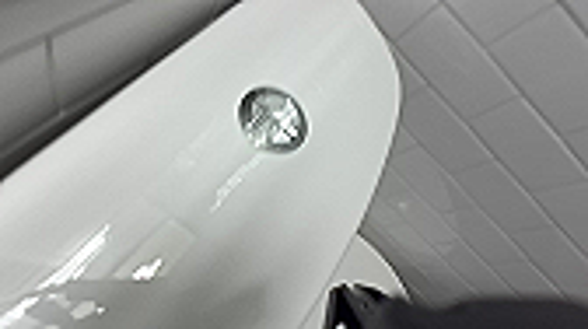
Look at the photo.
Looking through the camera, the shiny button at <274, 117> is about 24.3 cm away.
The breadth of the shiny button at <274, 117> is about 5.4 cm.
